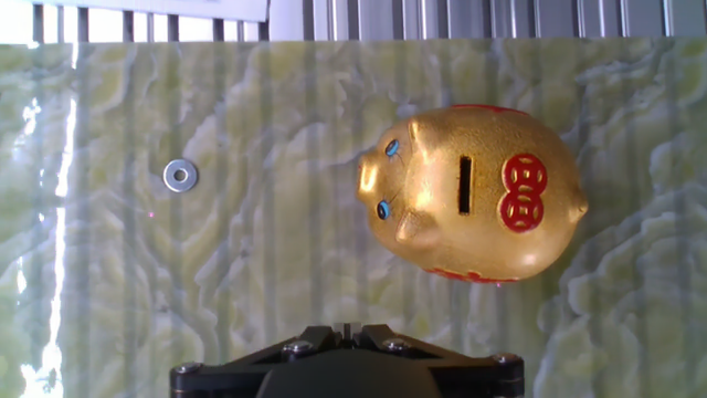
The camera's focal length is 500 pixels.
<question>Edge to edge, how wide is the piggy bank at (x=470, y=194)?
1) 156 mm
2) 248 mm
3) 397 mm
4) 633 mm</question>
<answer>1</answer>
